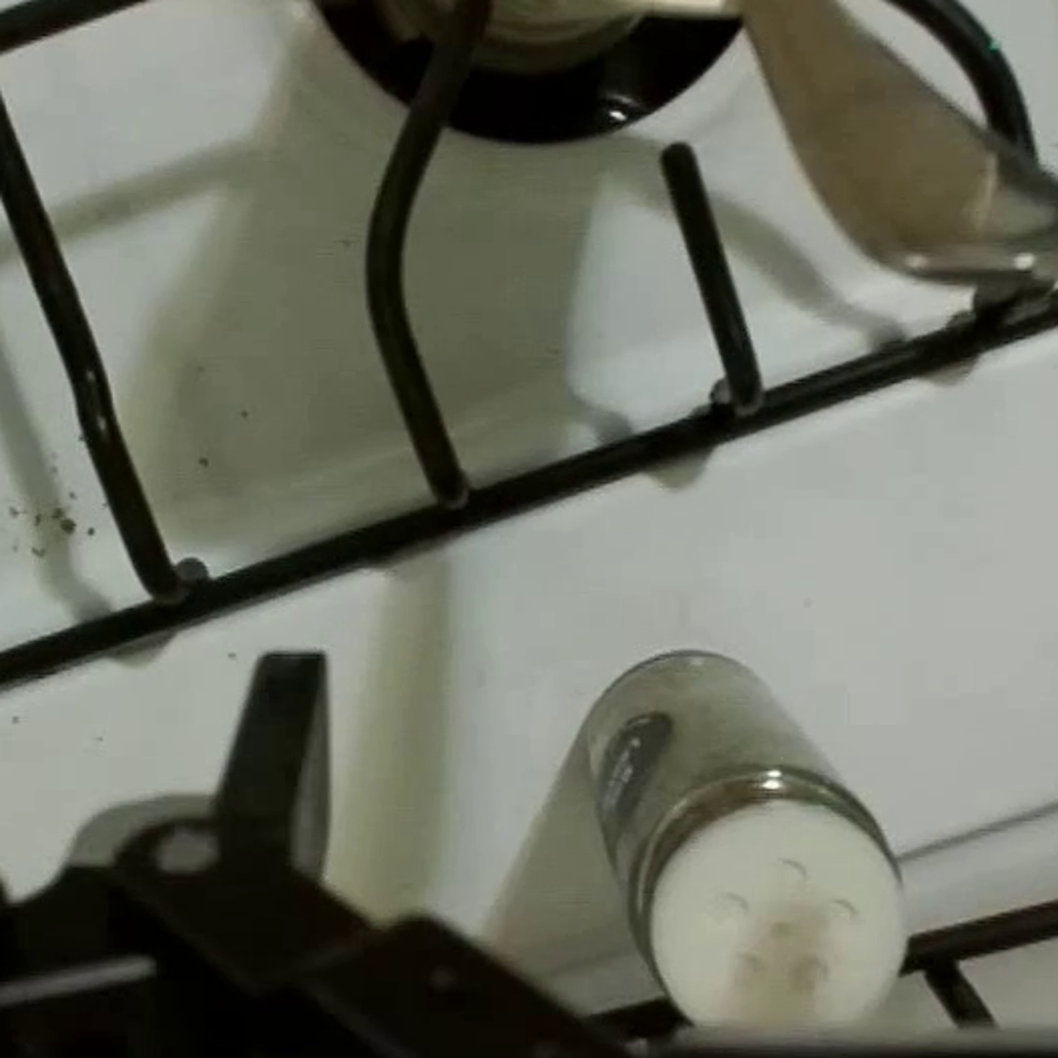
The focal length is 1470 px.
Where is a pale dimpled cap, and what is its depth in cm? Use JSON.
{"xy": [781, 886], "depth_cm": 22.0}
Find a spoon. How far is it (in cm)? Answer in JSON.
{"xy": [942, 199], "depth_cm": 13.7}
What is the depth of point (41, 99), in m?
0.305
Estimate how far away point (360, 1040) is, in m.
0.087
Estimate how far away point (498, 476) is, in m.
0.307
